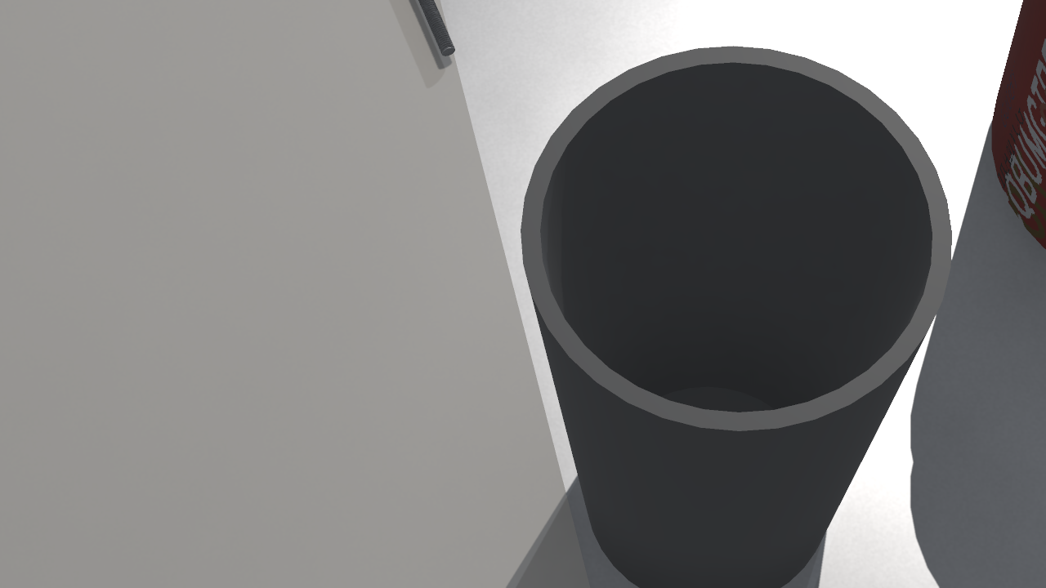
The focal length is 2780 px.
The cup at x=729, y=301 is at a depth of 49.9 cm.
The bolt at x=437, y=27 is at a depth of 56.1 cm.
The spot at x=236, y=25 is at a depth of 56.7 cm.
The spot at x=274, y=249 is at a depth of 54.5 cm.
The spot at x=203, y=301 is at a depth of 54.0 cm.
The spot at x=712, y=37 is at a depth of 56.4 cm.
